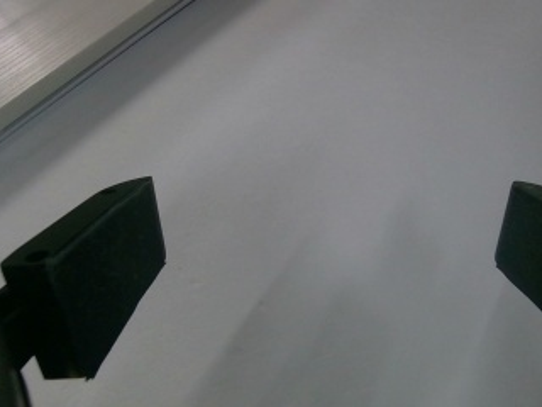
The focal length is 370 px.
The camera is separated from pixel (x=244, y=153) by 18.0 centimetres.
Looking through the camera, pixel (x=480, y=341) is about 11.9 centimetres away.
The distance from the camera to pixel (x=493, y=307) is 12.4 centimetres.
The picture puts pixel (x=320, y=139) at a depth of 17.7 centimetres.
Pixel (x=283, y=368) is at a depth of 12.6 centimetres.
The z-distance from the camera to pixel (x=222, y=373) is 12.9 centimetres.
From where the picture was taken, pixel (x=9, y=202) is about 18.6 centimetres away.
